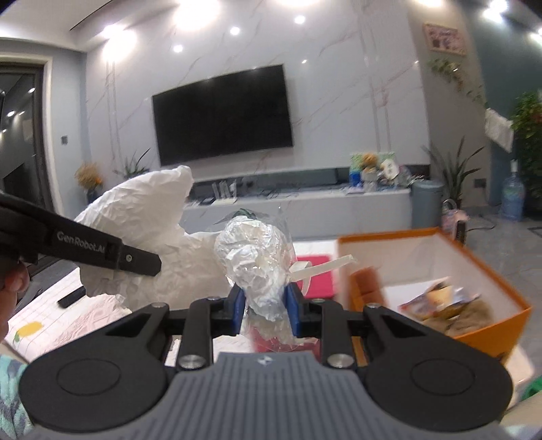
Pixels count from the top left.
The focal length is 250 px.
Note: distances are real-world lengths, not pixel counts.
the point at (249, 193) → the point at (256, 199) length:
0.19 m.
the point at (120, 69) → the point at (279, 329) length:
2.89 m.
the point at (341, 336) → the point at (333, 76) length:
2.10 m.
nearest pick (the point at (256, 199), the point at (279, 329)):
The point at (279, 329).
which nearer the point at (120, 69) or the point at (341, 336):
The point at (341, 336).
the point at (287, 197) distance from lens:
1.88 m.
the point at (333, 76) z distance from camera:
1.69 m.
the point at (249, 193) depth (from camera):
2.10 m.
